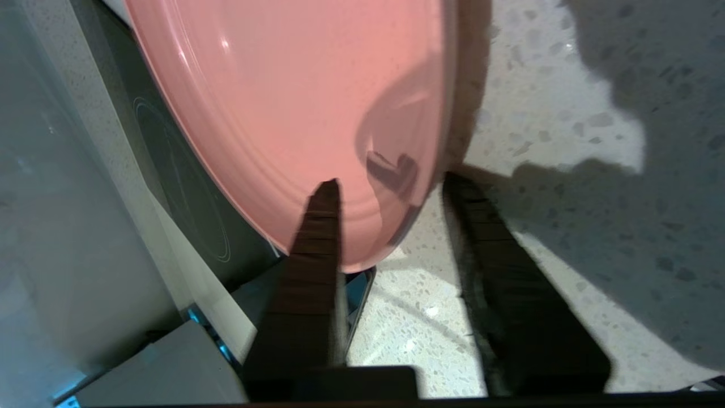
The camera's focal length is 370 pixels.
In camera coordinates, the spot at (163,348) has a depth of 95 cm.
